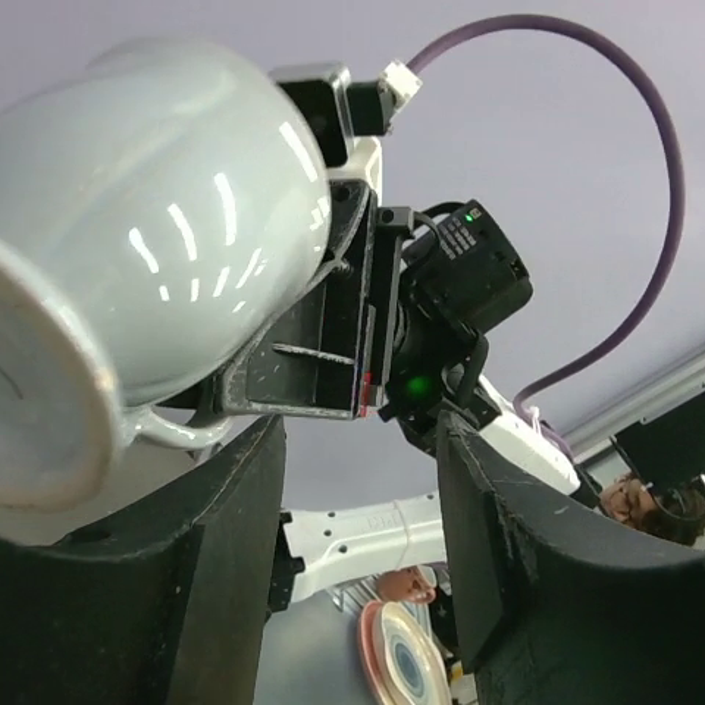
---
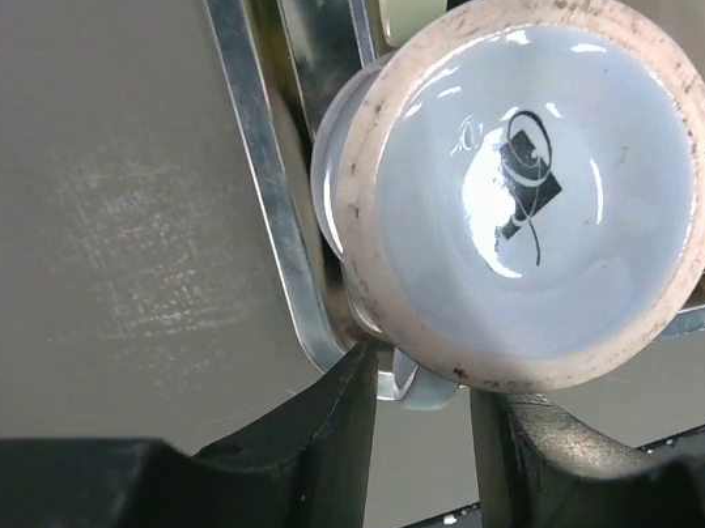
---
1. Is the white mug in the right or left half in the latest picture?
Right.
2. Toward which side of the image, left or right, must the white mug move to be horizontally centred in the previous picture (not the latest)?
Right.
